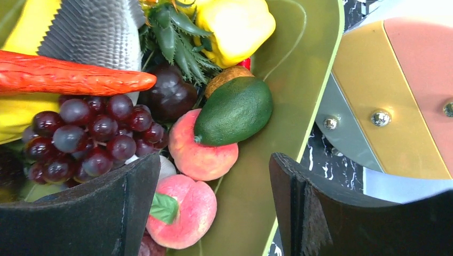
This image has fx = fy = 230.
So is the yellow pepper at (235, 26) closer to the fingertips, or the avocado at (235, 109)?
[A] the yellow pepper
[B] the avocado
B
